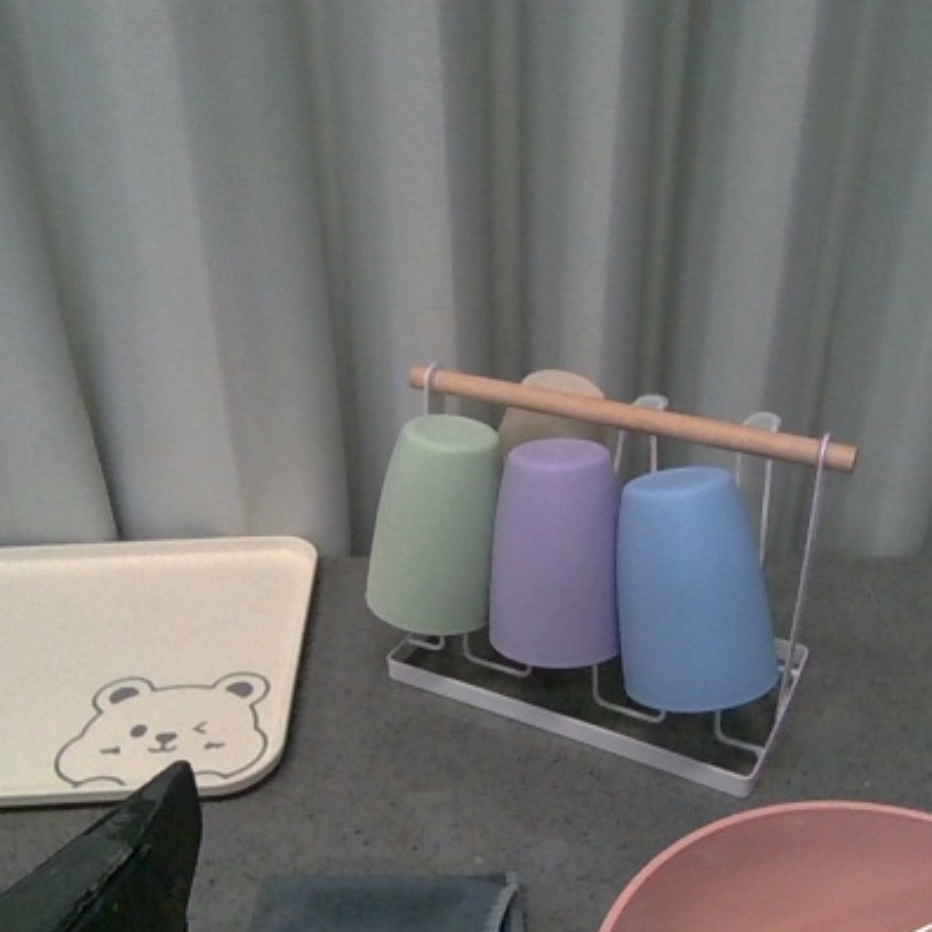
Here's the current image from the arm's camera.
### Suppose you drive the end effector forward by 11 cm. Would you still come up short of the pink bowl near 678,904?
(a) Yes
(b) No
a

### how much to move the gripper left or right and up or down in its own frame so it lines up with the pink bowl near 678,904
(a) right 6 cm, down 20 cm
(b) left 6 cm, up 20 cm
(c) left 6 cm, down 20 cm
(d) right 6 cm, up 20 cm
a

